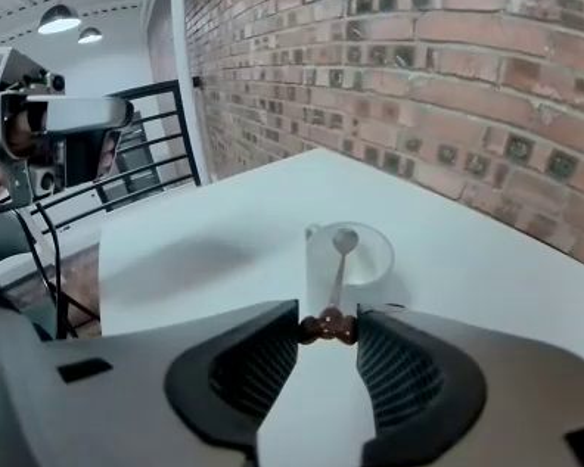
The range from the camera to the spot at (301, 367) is 21.6 centimetres.
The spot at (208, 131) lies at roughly 190.1 centimetres from the camera.
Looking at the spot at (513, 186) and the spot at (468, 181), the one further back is the spot at (468, 181).
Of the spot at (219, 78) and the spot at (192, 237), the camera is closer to the spot at (192, 237).
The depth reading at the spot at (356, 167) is 55.5 centimetres.
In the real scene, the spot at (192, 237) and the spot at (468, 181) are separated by 54.5 centimetres, point to point.
